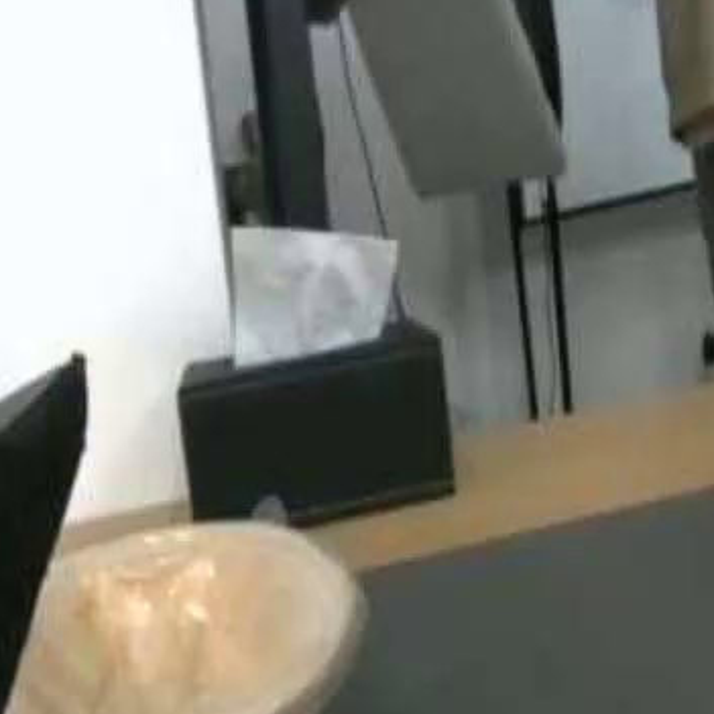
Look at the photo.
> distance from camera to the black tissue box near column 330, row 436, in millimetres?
737 millimetres
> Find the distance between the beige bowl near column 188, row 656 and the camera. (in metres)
0.466 metres
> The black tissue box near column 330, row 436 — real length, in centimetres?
19.6 centimetres
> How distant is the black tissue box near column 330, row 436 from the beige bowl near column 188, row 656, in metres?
0.286 metres
